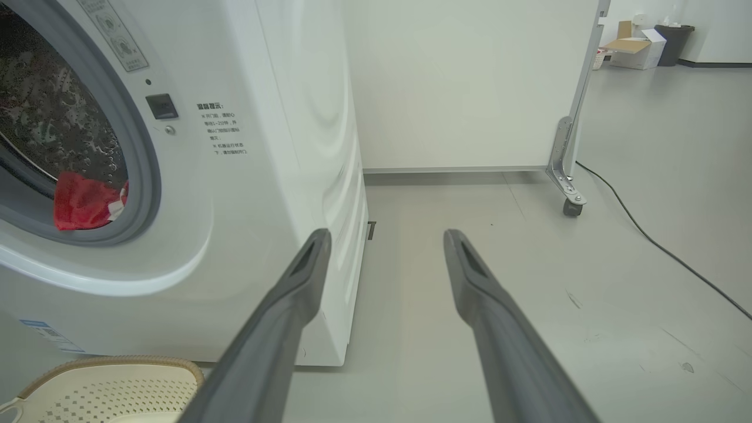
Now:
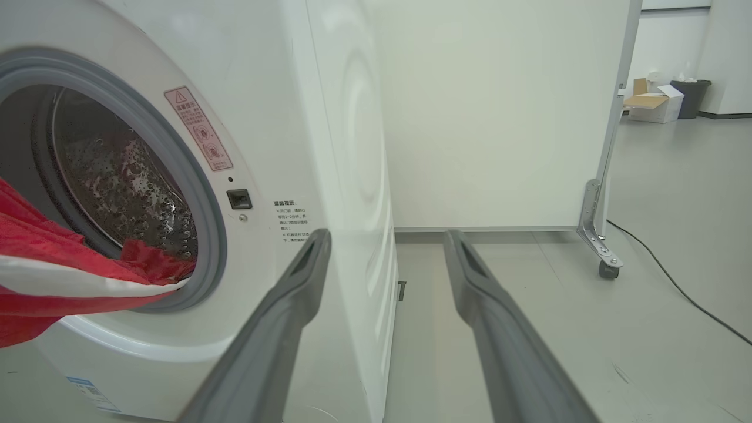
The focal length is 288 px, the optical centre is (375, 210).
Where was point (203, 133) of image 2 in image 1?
[108, 23]
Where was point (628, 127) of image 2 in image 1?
[608, 73]
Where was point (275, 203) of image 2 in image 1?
[199, 107]
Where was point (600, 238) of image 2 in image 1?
[568, 179]
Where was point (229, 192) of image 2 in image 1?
[149, 99]
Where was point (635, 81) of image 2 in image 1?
[620, 23]
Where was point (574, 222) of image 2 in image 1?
[544, 162]
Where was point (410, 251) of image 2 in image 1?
[380, 193]
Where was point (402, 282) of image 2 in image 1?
[371, 222]
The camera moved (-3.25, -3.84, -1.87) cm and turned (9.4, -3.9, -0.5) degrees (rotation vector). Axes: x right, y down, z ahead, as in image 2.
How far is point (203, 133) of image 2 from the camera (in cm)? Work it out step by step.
Match in image 1: (108, 23)
Lens distortion: too large to triangulate
Estimated depth ~ 26.2 cm
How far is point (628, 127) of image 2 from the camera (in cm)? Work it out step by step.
Match in image 1: (608, 73)
Lens distortion: too large to triangulate
Estimated depth ~ 209.0 cm
